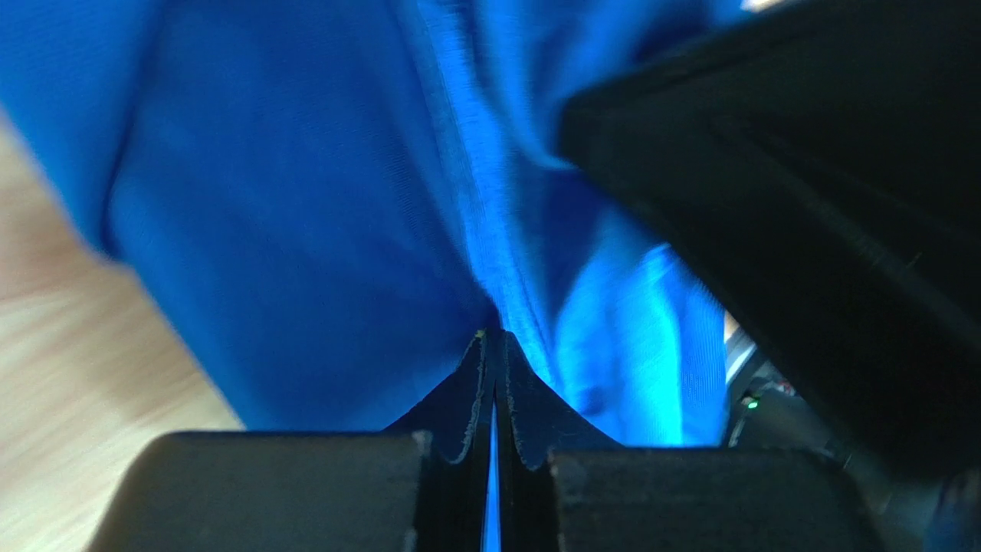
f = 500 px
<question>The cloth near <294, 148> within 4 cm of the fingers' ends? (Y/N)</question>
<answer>N.</answer>
